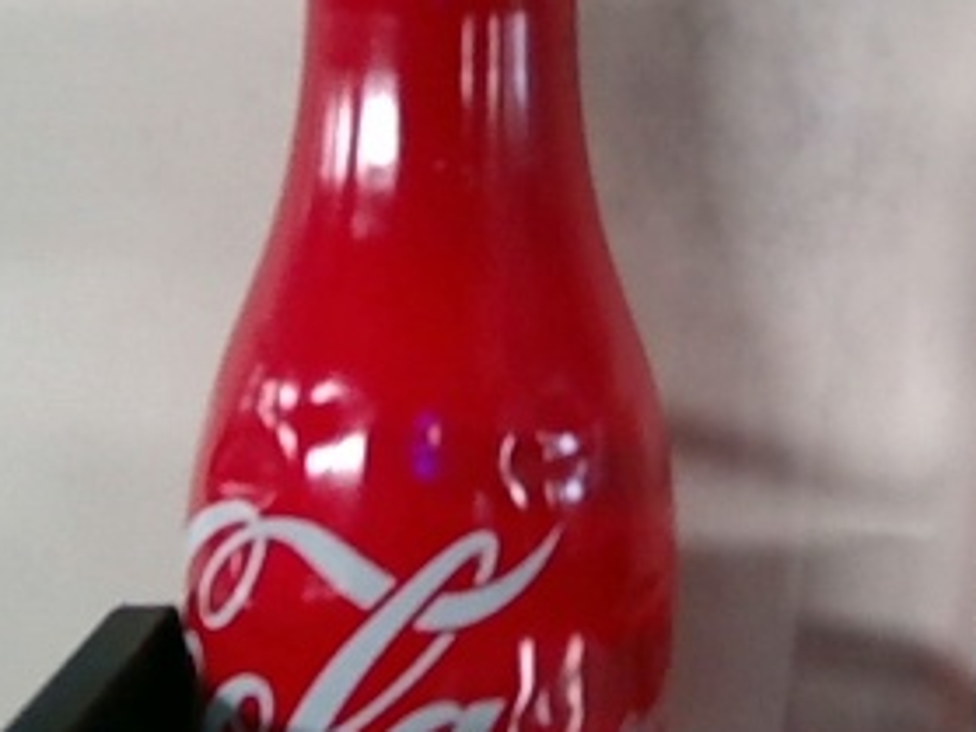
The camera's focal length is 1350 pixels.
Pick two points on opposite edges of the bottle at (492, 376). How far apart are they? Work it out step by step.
Physical size ≈ 4.4 cm
Edge pixels: (222, 376), (652, 376)
Apparent size = 652 - 222 = 430 px
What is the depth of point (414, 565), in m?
0.125
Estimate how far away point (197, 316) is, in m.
0.183
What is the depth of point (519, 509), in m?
0.127
